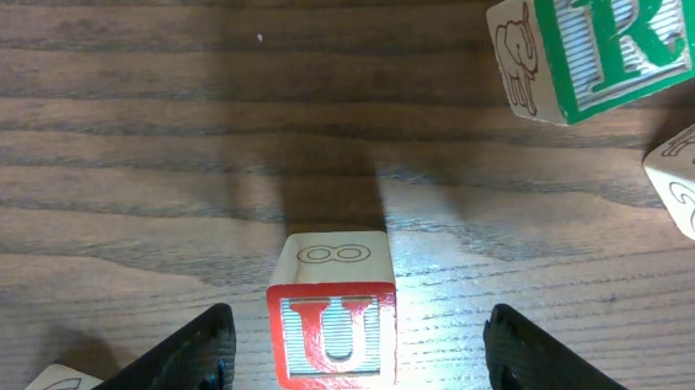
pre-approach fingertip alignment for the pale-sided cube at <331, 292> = Left 0 cm, up 1 cm.
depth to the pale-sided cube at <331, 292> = 9 cm.
